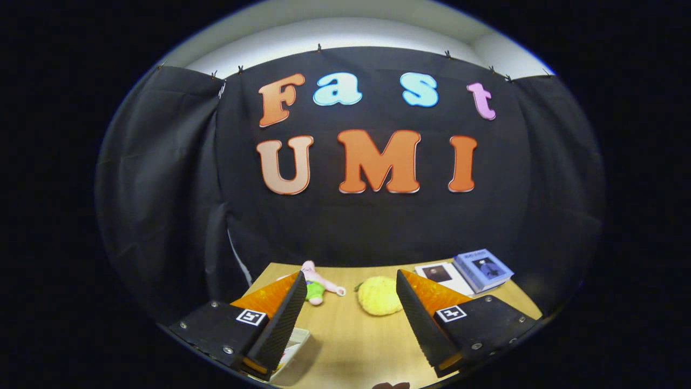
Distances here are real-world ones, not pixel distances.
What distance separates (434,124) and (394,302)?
79.5cm

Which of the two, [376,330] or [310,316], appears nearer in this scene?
[376,330]

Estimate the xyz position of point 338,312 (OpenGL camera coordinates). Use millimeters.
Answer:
(-39, -416, -471)

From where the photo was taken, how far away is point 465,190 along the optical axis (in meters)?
0.705

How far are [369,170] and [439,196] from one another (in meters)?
0.340

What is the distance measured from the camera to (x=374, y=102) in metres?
0.658

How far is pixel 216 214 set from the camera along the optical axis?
0.774 metres

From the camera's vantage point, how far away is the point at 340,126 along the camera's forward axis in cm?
70.1

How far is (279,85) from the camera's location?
685 millimetres

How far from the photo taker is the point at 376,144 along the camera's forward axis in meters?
0.702

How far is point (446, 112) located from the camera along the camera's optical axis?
62.5 cm

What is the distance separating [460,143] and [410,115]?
10.76 inches

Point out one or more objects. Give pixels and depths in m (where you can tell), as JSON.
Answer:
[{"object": "blue book", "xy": [483, 269], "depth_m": 0.461}, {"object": "white booklet", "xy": [444, 276], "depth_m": 0.557}, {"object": "yellow round plush", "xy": [379, 295], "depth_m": 0.440}, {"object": "wooden table", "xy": [345, 335]}]

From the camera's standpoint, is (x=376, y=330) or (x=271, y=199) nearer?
(x=376, y=330)

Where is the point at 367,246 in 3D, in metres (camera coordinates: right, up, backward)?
(0.084, -0.243, -0.816)

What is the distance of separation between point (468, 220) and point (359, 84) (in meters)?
0.911

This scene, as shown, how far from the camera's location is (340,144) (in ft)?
2.357

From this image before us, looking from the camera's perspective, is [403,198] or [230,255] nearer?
[403,198]
